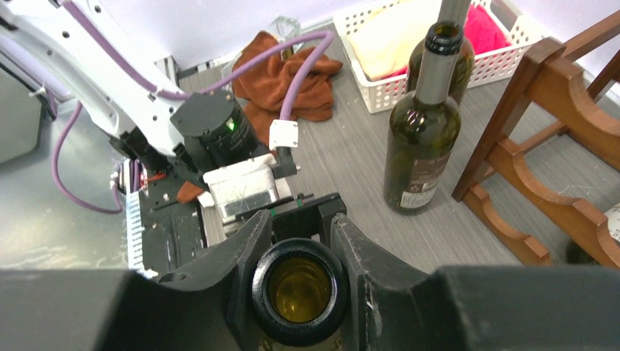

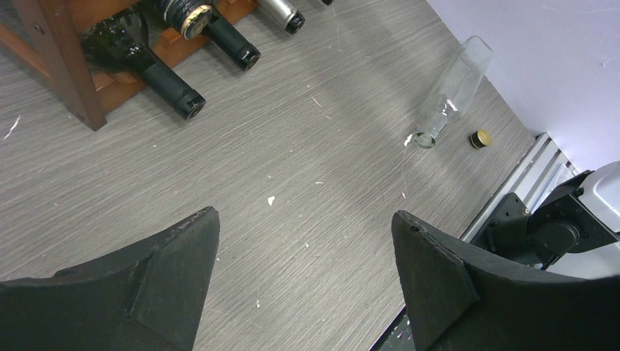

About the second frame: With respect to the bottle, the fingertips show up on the left side of the frame.
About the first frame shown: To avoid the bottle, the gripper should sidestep left.
